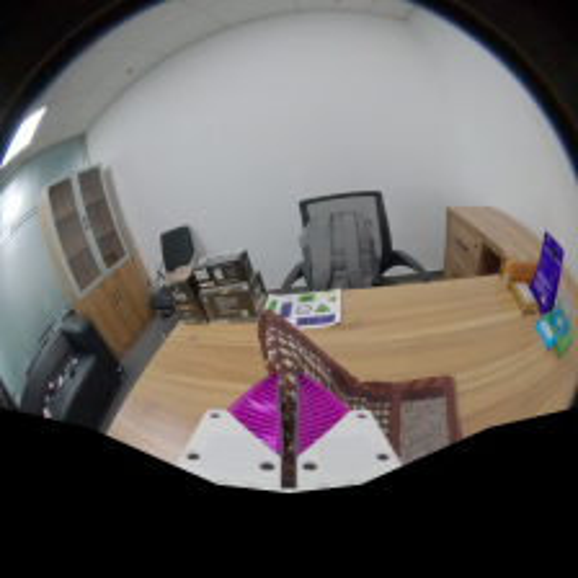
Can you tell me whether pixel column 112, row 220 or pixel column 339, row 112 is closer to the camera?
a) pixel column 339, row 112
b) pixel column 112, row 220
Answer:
a)
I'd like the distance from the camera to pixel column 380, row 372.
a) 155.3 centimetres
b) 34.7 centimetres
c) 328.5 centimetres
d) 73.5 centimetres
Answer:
b)
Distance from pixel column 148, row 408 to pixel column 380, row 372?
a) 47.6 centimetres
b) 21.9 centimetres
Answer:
a)
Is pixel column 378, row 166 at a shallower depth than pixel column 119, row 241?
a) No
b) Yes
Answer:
b)
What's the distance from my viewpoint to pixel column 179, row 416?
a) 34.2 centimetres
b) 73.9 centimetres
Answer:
a)
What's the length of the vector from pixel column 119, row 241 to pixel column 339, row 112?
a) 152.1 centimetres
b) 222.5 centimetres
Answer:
b)
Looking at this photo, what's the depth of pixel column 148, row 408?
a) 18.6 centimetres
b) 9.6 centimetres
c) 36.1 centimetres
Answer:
c)
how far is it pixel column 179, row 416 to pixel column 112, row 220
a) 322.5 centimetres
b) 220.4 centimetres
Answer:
b)
